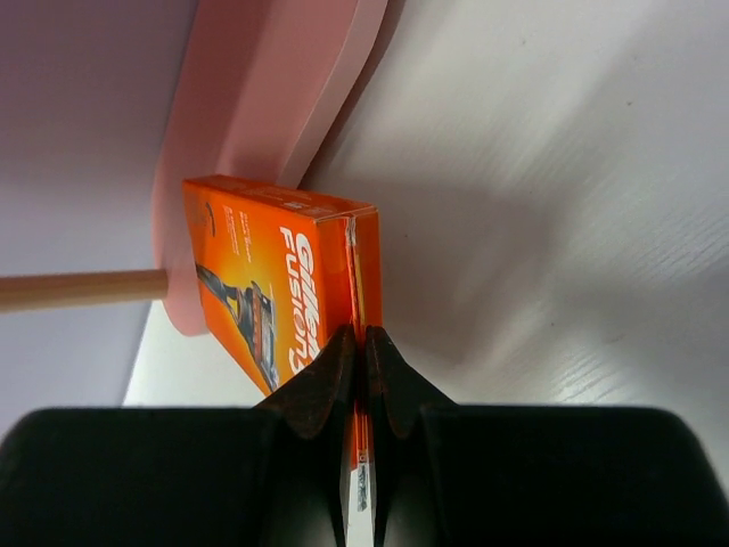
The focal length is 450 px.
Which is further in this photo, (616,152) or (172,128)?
(172,128)

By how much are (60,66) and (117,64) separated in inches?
1.52

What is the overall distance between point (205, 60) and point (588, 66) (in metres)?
0.279

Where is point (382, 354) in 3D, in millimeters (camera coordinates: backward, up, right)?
(-112, -21, 5)

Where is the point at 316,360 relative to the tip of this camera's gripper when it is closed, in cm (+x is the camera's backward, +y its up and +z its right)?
(4.1, -0.3, -0.8)

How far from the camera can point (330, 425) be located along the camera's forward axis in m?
0.075

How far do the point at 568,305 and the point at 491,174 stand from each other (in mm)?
59

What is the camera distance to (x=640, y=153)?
0.454 ft

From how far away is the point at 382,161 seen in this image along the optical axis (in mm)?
228

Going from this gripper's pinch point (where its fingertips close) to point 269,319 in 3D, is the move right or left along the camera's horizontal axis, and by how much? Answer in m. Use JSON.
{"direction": "left", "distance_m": 0.035}

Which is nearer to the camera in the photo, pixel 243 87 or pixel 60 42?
pixel 243 87

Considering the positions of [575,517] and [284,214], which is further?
[284,214]

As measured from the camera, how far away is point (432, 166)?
0.204m

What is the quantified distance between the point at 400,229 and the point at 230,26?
19.2cm

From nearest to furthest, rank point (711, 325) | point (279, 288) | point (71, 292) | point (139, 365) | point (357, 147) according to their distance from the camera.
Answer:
point (711, 325)
point (279, 288)
point (357, 147)
point (71, 292)
point (139, 365)

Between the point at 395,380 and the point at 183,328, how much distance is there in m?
0.345

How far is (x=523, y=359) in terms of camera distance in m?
0.173

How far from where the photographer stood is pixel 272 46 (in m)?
0.254

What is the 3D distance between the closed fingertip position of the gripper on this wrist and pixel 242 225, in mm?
73

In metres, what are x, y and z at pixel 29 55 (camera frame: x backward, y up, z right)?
(-0.316, 0.154, -0.237)

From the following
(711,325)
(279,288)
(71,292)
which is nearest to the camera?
(711,325)

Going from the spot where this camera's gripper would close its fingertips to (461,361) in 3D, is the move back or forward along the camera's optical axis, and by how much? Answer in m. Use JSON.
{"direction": "forward", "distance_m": 0.047}

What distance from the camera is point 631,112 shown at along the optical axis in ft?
0.459

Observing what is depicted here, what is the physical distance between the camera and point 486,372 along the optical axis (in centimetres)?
18.6

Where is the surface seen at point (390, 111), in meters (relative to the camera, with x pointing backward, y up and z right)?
(-0.222, 0.080, 0.014)

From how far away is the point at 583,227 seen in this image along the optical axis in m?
0.153

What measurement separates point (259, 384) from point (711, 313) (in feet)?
0.575
